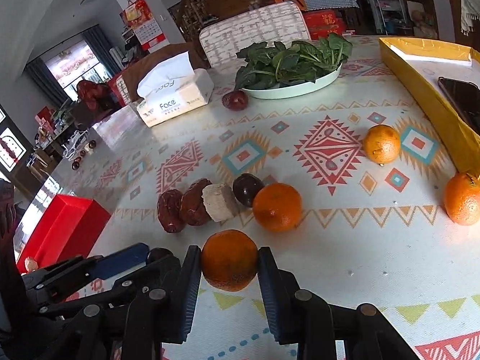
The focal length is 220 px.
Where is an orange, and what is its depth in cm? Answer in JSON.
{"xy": [228, 259], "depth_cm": 11.2}
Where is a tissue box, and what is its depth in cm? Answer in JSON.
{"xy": [172, 98], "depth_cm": 37.0}
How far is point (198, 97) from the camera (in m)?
0.36
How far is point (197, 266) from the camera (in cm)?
10.5
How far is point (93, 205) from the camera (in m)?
0.25
